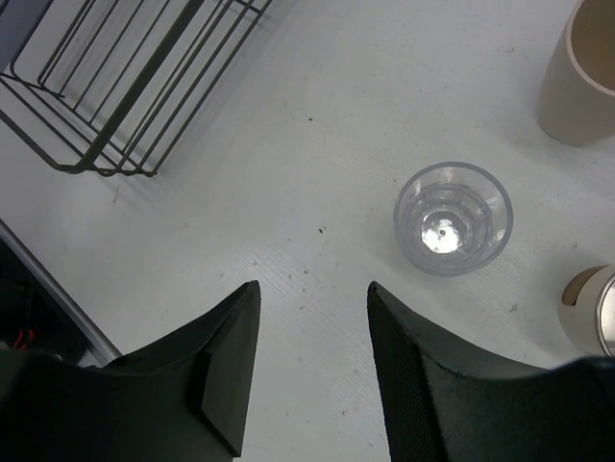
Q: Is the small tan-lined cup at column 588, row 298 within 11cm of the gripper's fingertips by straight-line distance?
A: No.
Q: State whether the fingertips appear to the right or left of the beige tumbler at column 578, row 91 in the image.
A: Left.
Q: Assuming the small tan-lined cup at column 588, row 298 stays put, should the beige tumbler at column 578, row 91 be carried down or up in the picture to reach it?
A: Down.
